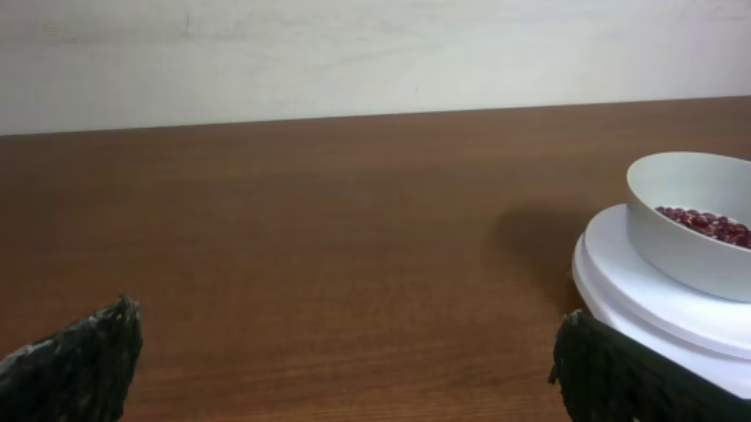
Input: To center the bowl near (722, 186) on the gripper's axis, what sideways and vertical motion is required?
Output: right 27.1 centimetres, then down 7.8 centimetres
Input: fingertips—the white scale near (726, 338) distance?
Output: ~26.8 centimetres
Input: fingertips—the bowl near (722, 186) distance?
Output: ~35.6 centimetres
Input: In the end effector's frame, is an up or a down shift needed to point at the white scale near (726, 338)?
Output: down
